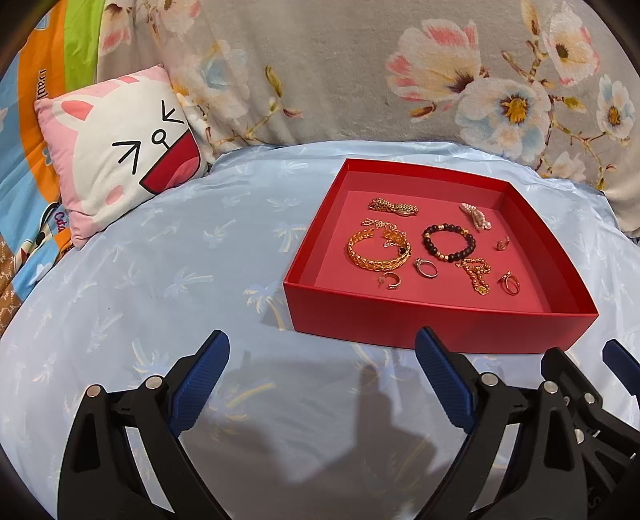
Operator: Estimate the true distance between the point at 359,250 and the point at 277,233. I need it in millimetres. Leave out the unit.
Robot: 93
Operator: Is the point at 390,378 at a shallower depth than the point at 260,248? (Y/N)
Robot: Y
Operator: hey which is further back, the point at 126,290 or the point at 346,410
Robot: point at 126,290
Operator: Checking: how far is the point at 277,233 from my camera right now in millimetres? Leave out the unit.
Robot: 267
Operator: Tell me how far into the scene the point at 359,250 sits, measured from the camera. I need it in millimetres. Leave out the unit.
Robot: 237
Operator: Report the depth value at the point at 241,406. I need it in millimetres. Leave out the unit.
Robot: 125
